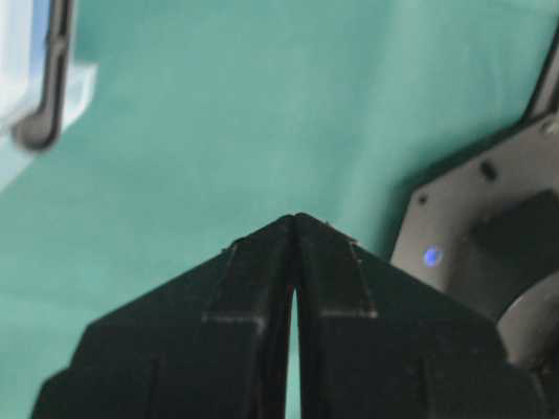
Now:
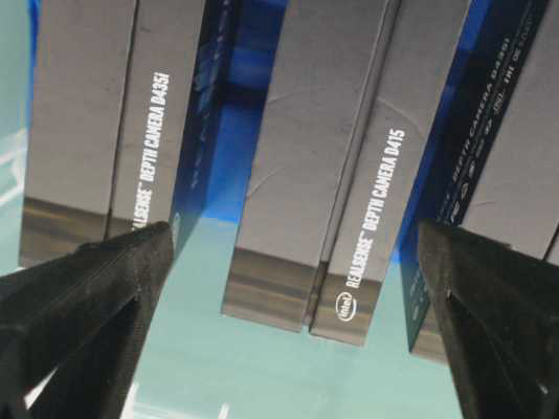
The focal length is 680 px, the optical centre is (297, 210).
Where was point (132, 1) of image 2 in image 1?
out of view
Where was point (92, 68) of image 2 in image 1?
out of view
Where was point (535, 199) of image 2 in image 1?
out of view
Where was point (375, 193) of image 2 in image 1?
out of view
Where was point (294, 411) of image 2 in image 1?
out of view
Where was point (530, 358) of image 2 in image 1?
on the gripper
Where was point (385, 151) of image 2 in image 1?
out of view
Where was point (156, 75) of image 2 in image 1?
out of view
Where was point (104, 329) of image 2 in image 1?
on the gripper
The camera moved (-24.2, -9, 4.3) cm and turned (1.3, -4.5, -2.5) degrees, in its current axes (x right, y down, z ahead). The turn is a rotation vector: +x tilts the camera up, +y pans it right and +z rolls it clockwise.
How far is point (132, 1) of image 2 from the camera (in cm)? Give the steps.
Same point in image 1: out of view, so can't triangulate
Depth by eye ≈ 21.3 cm
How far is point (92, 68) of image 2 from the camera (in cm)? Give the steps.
Same point in image 1: out of view, so can't triangulate
Depth by eye ≈ 22.1 cm
